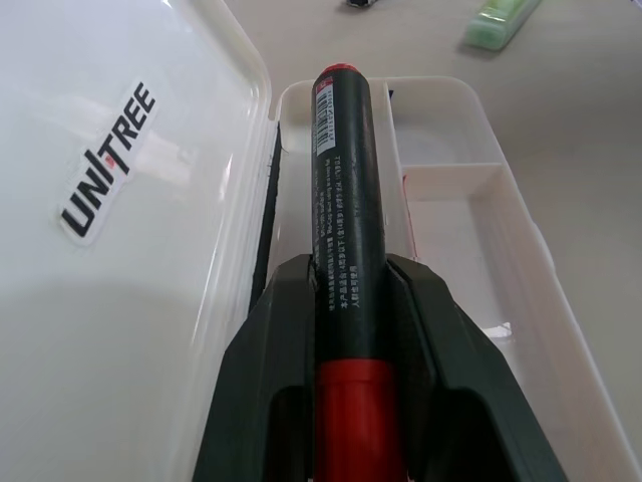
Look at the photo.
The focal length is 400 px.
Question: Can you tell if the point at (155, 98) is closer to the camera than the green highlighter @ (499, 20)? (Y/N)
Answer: Y

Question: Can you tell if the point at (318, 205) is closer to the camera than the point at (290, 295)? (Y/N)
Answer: N

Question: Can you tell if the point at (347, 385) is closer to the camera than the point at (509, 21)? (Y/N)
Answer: Y

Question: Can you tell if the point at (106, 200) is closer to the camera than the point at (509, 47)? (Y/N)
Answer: Y

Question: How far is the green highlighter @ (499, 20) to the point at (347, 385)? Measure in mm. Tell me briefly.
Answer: As the crow flies, the green highlighter @ (499, 20) to the point at (347, 385) is 259 millimeters.

